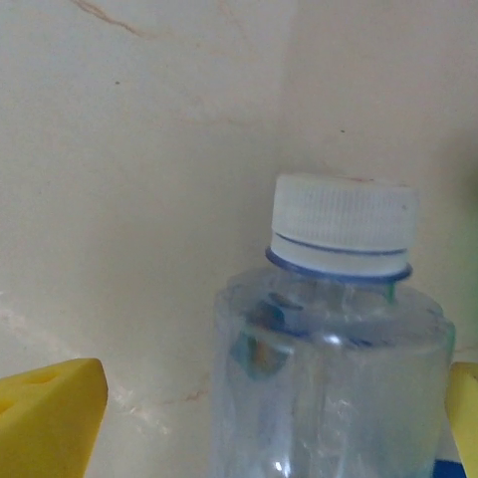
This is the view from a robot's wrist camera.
Q: Taking the top-left corner as the origin, which would have the minimum y pixel coordinate, the blue-labelled bottle near x=335, y=353 or the white cap near x=344, y=226?
A: the white cap
B: the blue-labelled bottle
A: A: the white cap
Q: Would a gripper starting at the right edge of the image have more or less risk of hitting the white cap near x=344, y=226 than one at the left edge?
A: less
B: more
A: B: more
Q: Trimming the image from the top edge downward, which of the white cap near x=344, y=226 or the blue-labelled bottle near x=335, y=353 stays visible longer?
A: the white cap
B: the blue-labelled bottle
A: B: the blue-labelled bottle
